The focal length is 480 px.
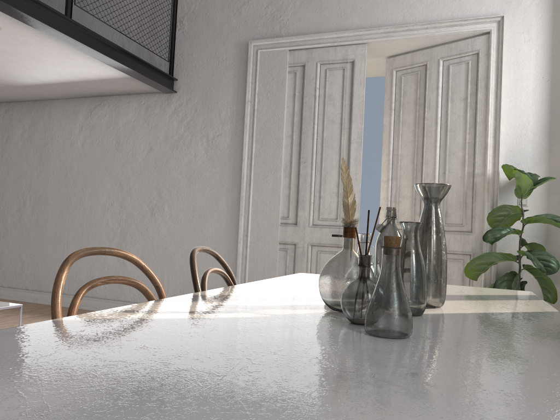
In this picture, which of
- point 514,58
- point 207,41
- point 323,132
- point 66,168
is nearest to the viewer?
point 514,58

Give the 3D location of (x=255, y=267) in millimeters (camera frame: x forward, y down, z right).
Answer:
(4843, 534, -249)

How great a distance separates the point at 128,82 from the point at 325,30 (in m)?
2.09

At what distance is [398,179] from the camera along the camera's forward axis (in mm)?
4744

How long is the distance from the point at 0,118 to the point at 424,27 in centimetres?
524

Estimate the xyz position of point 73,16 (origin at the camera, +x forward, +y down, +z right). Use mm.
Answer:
(5863, -2388, -2496)

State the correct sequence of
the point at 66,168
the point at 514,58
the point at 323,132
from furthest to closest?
the point at 66,168
the point at 323,132
the point at 514,58

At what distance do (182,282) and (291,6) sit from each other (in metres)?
3.04

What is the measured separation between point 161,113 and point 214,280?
1.94m

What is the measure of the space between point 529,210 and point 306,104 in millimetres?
2216

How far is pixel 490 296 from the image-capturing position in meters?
1.91

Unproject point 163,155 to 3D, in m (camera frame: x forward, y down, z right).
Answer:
(5.30, -0.64, -1.27)

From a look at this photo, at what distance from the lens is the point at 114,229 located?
548cm

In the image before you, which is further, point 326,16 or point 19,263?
point 19,263

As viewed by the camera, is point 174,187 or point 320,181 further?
point 174,187

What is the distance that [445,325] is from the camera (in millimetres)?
1197

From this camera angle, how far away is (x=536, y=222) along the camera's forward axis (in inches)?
143

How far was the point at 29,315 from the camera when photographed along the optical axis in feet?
16.5

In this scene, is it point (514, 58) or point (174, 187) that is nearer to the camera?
point (514, 58)

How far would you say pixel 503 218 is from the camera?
390cm

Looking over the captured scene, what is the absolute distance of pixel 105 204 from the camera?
18.2 feet

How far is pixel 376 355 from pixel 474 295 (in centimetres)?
121

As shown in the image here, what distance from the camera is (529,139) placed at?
4.03 metres
